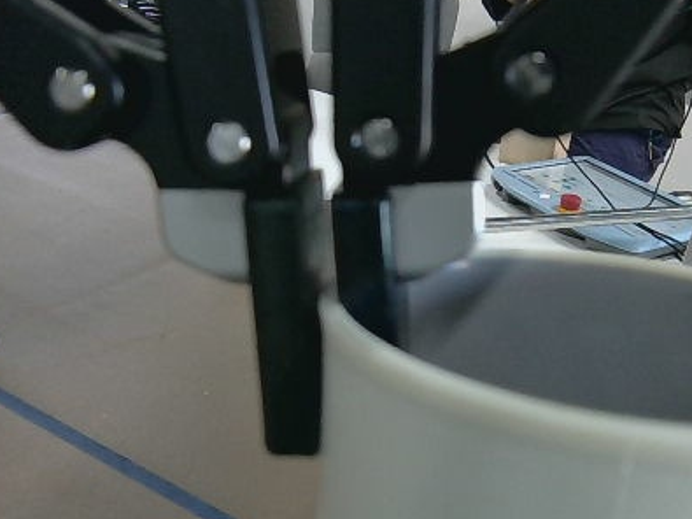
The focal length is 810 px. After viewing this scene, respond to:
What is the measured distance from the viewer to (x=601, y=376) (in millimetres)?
156

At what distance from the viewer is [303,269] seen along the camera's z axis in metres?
0.118

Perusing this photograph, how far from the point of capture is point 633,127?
151.3cm

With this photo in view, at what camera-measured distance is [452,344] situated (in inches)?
6.22

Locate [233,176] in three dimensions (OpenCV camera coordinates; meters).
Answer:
(-0.015, -0.011, 0.112)

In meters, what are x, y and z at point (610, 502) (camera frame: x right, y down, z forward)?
(0.030, 0.027, 0.088)

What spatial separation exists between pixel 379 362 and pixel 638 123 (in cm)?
153.9

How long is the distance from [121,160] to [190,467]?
507mm

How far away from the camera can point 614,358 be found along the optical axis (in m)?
0.154

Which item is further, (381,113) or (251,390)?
(251,390)

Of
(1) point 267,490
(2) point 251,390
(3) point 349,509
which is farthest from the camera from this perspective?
(2) point 251,390

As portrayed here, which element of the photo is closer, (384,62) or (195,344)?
(384,62)

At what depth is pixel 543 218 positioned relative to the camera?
3.299 feet

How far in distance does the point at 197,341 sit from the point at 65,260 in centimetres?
16.0

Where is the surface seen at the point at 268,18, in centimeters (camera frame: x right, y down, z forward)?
(-1.0, -3.1, 10.8)

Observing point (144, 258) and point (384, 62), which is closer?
point (384, 62)

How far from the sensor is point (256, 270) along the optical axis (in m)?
0.118

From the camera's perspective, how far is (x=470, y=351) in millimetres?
159

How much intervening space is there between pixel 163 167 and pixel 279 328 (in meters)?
0.028

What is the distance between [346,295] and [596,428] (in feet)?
0.143

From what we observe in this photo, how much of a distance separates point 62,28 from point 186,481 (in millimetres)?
372

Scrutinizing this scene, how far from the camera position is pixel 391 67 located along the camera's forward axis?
103 mm

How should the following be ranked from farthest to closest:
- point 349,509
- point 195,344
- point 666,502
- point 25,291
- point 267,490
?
point 25,291, point 195,344, point 267,490, point 349,509, point 666,502
